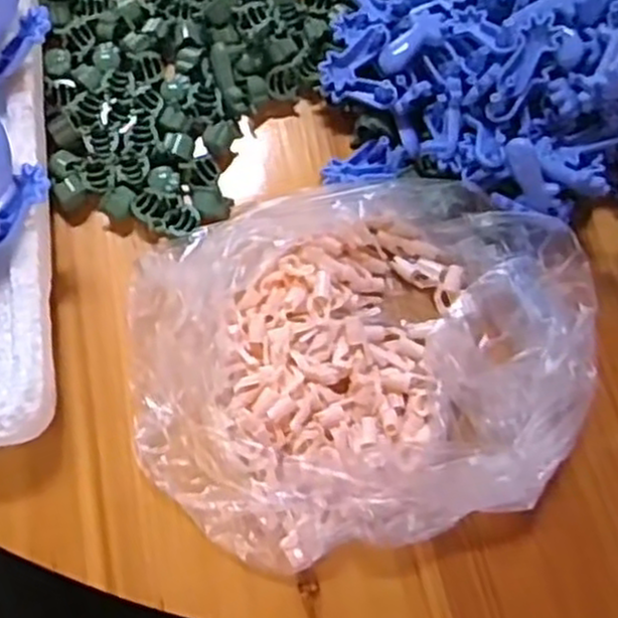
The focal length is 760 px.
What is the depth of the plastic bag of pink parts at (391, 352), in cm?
35.3
